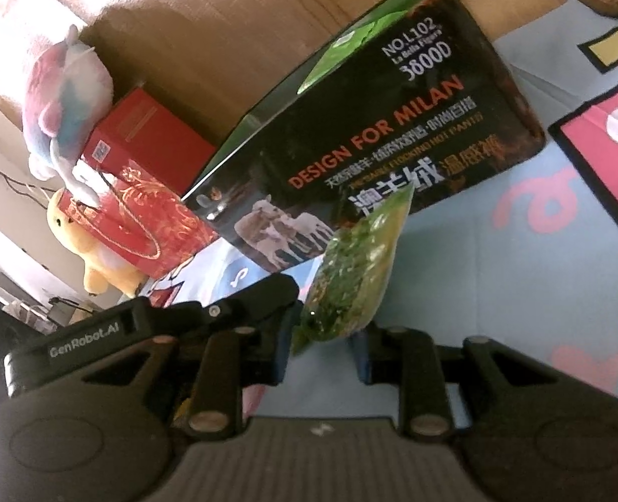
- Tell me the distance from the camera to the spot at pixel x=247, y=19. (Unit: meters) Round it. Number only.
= 0.31
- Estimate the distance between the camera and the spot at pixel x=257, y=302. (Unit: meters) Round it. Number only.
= 0.15
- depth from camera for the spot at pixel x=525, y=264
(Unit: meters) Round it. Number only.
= 0.12
